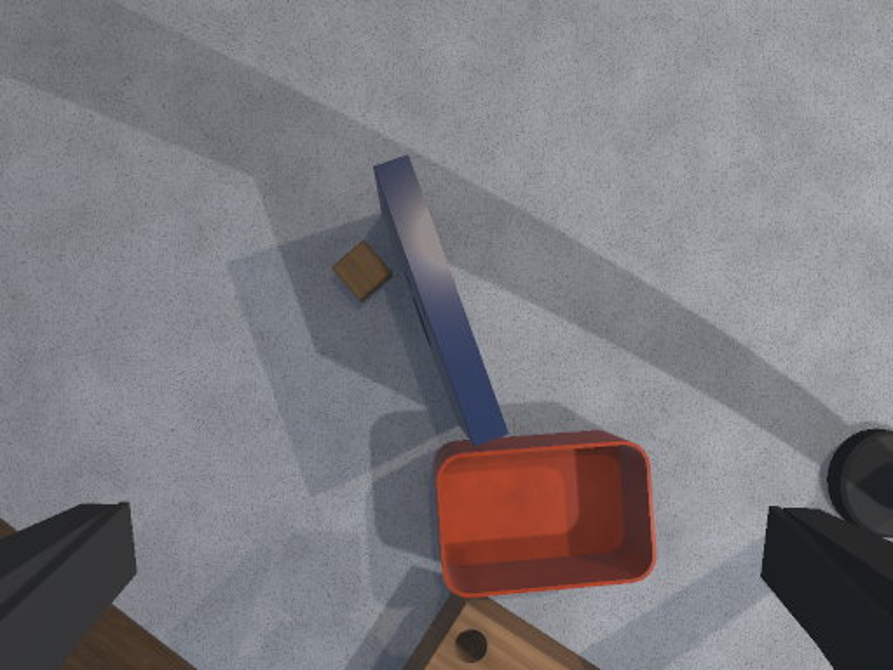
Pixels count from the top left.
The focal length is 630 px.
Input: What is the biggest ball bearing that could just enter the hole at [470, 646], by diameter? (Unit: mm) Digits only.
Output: 25
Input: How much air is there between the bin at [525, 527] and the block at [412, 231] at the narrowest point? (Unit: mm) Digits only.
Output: 15
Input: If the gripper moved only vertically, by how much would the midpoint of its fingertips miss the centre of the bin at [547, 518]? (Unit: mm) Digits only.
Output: 134
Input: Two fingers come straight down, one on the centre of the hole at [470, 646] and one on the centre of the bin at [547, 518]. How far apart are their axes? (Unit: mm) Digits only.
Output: 112
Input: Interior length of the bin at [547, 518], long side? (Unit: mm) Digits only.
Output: 154
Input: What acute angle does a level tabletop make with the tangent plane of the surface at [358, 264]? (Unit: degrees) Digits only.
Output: 0
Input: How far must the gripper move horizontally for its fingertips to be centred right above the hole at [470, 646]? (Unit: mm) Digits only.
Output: 193
